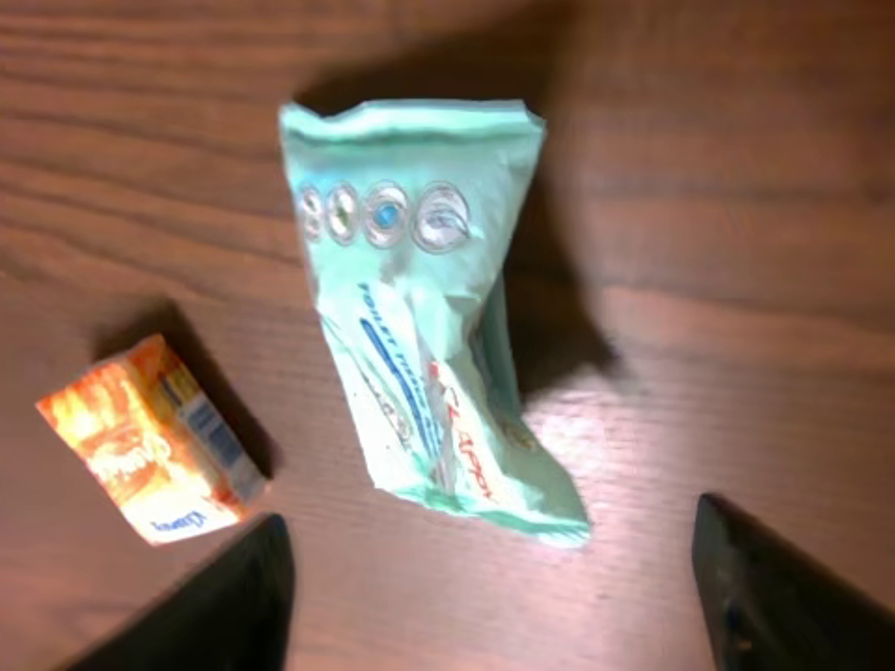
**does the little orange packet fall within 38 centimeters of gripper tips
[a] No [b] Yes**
b

